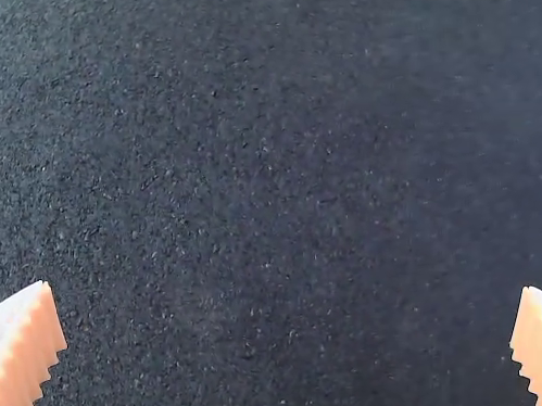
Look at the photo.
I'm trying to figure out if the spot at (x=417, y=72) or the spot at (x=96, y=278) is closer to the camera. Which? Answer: spot at (x=96, y=278)
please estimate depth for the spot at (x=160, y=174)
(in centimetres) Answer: 21.1
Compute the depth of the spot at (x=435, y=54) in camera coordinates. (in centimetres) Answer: 24.8
